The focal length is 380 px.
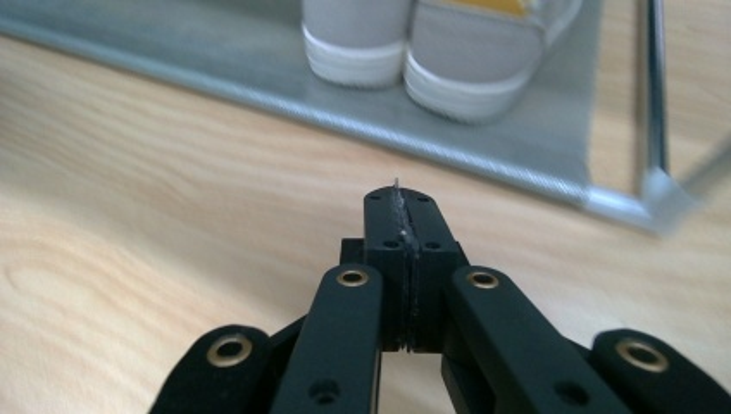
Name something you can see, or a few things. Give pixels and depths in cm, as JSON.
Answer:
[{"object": "shoes", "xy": [431, 52], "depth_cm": 16.8}, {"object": "rack corner post", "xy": [656, 104], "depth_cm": 18.8}]

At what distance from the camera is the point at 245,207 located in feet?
0.54

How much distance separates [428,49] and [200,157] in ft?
0.39

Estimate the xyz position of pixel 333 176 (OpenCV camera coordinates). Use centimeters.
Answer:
(-1.4, -1.4, 17.2)

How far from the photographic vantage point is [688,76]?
0.21 m

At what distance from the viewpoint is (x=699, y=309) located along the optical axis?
0.455 ft

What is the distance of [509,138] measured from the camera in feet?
0.60

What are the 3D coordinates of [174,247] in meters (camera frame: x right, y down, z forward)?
(-0.078, 0.017, 0.153)

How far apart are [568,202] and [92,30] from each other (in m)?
0.29

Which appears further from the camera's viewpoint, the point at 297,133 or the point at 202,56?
the point at 202,56

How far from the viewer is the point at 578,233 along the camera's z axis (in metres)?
0.16

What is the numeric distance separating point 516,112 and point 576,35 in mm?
85

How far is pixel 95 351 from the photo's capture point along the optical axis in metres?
0.13

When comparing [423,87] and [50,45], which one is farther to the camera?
[50,45]

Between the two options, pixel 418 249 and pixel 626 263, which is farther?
pixel 626 263

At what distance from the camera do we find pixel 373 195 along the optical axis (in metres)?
0.11

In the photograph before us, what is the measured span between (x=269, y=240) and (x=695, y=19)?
29.8cm

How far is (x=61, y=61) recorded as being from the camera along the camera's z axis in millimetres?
218
